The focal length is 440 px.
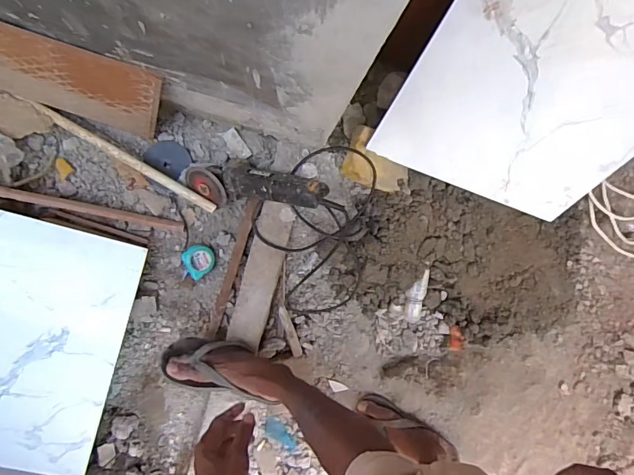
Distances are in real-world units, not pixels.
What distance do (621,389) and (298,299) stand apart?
817mm

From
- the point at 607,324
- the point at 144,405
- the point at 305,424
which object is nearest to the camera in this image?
the point at 305,424

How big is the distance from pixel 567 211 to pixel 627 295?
265 mm

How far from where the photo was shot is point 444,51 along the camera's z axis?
0.747 m

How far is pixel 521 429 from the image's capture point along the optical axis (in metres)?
1.014

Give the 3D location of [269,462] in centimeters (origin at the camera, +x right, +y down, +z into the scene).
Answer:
(-10.9, 51.5, 100.5)

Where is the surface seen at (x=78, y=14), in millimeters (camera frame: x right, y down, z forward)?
(-276, -258, 507)

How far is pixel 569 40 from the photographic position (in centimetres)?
70.6

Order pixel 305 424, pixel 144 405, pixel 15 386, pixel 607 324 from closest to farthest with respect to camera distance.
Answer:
pixel 305 424, pixel 15 386, pixel 144 405, pixel 607 324

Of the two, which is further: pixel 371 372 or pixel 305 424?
pixel 371 372

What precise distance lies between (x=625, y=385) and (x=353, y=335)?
0.678m

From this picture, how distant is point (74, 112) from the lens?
85.6 centimetres

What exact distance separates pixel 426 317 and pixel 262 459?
50.1 cm

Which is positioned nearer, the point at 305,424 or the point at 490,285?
the point at 305,424

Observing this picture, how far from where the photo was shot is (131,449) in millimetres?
972

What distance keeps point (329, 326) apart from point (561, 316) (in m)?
0.548

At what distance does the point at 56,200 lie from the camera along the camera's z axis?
94.2cm

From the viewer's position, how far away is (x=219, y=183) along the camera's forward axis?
0.862 metres

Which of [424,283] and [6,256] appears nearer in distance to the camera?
[6,256]

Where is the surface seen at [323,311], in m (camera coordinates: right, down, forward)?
(0.014, 0.171, 1.012)

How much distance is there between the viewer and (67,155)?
3.095ft

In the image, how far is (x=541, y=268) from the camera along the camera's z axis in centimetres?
102.1

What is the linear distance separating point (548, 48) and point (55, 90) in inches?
33.25
